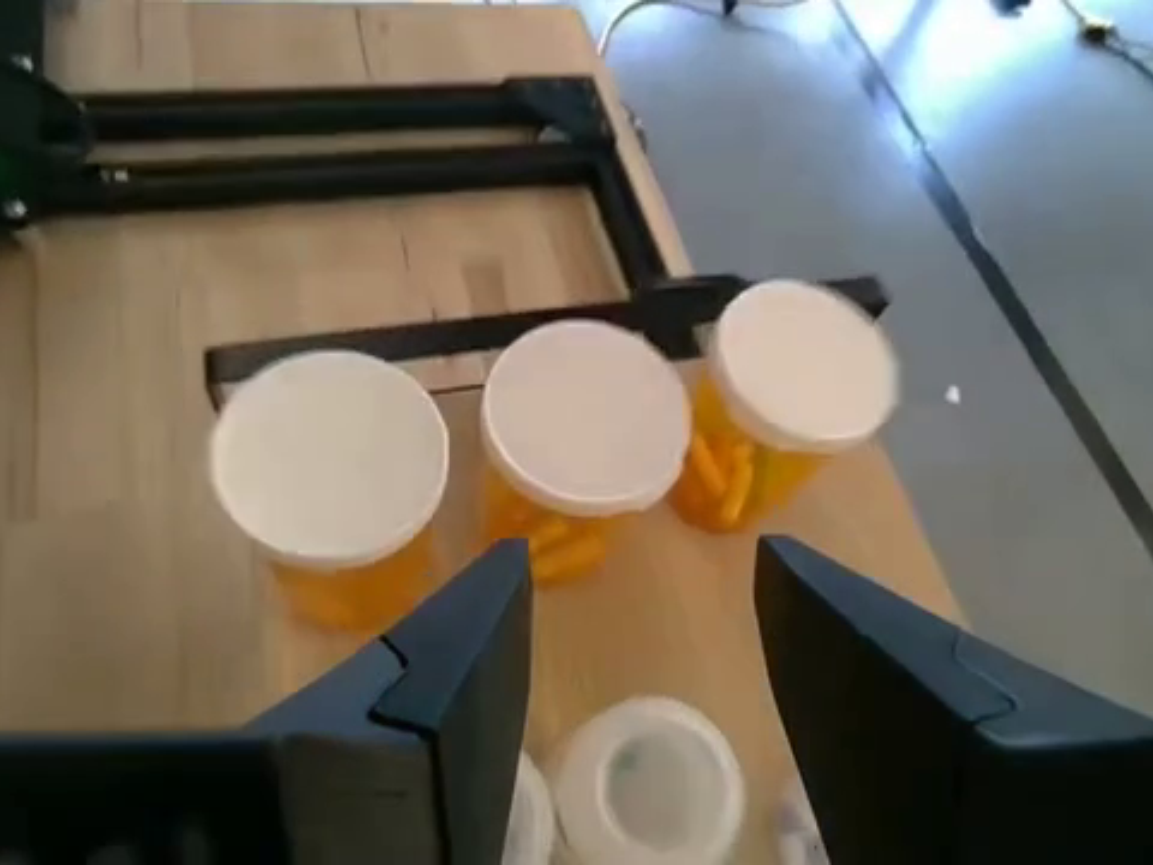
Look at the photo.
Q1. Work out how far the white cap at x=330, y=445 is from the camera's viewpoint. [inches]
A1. Somewhere near 5.9 in.

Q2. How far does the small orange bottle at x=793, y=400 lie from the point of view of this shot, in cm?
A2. About 17.8 cm from the camera.

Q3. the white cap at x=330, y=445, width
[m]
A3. Best guess: 0.044 m.

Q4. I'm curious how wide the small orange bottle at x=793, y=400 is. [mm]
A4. 40 mm or so.

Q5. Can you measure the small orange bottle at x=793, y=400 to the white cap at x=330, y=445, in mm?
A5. They're about 101 mm apart.

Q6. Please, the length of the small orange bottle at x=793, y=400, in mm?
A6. Probably 66 mm.

